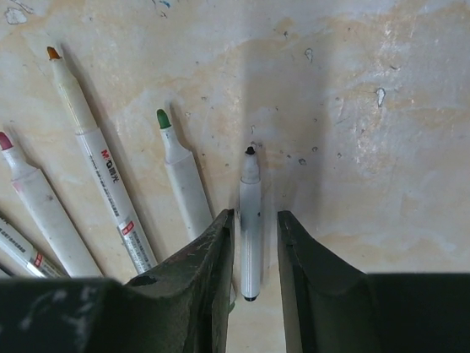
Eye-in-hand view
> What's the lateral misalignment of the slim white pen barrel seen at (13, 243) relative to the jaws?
Left 12.8 centimetres.
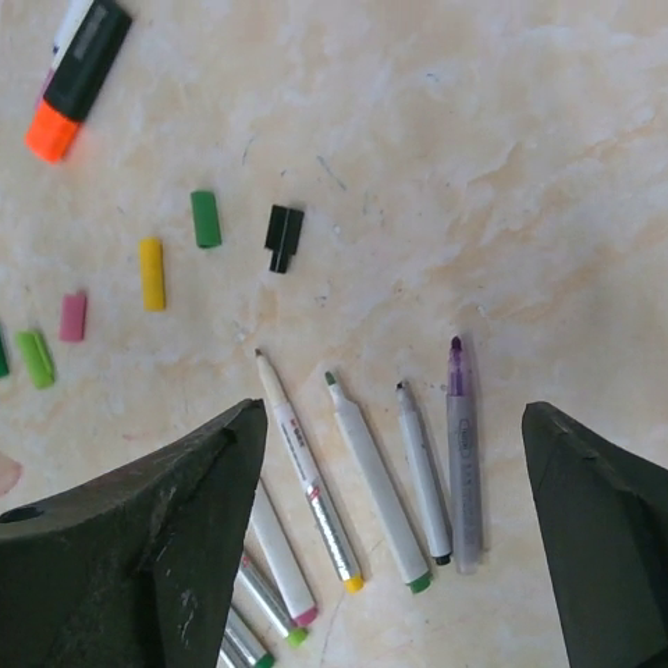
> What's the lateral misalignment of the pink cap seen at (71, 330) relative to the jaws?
Left 21.4 centimetres.
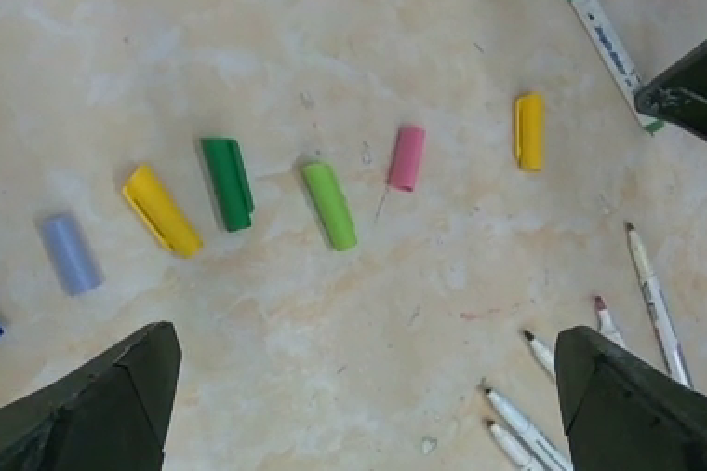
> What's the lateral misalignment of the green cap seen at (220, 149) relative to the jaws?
Left 6.4 centimetres.
